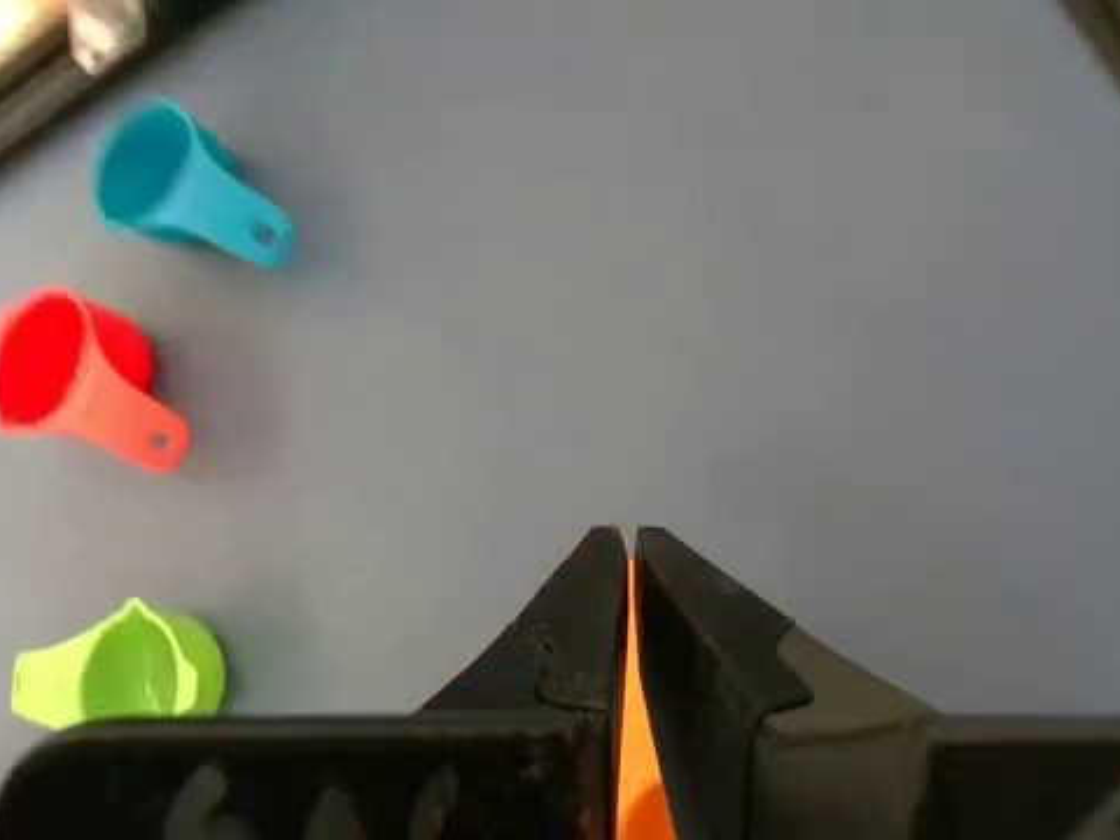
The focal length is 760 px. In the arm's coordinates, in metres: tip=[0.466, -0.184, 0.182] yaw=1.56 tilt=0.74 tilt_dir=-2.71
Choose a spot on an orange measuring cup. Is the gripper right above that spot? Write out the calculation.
Orange measuring cup: at (68, 353)
Spot straight below the gripper: (777, 623)
Offset right in the image ≈ -0.333 m
Offset up in the image ≈ 0.137 m
Image right, in the arm's axes = (cos(yaw), sin(yaw)) = (cos(1.56), sin(1.56)) = (0.011, 1.000)
Image up, in the arm's axes = (-sin(yaw), cos(yaw)) = (-1.000, 0.011)
Move = offset right × image right + offset up × image up = -0.333 × (0.011, 1.000) + 0.137 × (-1.000, 0.011) = (-0.141, -0.331) m
New position = tip + move = (0.466, -0.184) + (-0.141, -0.331) = (0.325, -0.515) m
Distance to move = √((-0.141)² + (-0.331)²) = 0.360 m
Lined up (within 0.02 m)? 0.360 ≥ 0.02, so no
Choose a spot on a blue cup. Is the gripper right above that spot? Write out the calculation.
Blue cup: at (176, 197)
Spot straight below the gripper: (777, 623)
Offset right in the image ≈ -0.260 m
Offset up in the image ≈ 0.204 m
Image right, in the arm's axes = (cos(yaw), sin(yaw)) = (cos(1.56), sin(1.56)) = (0.011, 1.000)
Image up, in the arm's axes = (-sin(yaw), cos(yaw)) = (-1.000, 0.011)
Move = offset right × image right + offset up × image up = -0.260 × (0.011, 1.000) + 0.204 × (-1.000, 0.011) = (-0.207, -0.258) m
New position = tip + move = (0.466, -0.184) + (-0.207, -0.258) = (0.259, -0.442) m
Distance to move = √((-0.207)² + (-0.258)²) = 0.331 m
Lined up (within 0.02 m)? 0.331 ≥ 0.02, so no
